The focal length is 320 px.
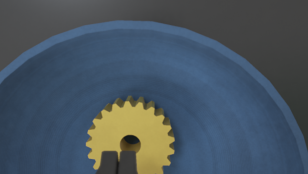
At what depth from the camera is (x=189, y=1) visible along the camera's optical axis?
0.157 m

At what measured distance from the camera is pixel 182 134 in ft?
0.529

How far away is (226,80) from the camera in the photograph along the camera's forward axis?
0.448ft

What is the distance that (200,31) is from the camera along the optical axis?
0.159m

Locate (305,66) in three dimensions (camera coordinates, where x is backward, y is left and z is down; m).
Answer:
(-0.161, -0.076, -0.010)

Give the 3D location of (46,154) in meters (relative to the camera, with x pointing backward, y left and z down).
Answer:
(-0.158, 0.054, 0.033)

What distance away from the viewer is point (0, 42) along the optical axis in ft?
0.523

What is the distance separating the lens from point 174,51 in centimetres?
13.5

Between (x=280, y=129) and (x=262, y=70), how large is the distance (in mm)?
41

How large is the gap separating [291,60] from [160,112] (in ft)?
0.234

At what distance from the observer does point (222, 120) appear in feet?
0.502

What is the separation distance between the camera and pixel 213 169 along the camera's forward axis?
0.163 m

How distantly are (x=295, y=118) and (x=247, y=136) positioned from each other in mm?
34

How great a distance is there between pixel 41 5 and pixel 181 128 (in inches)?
3.66
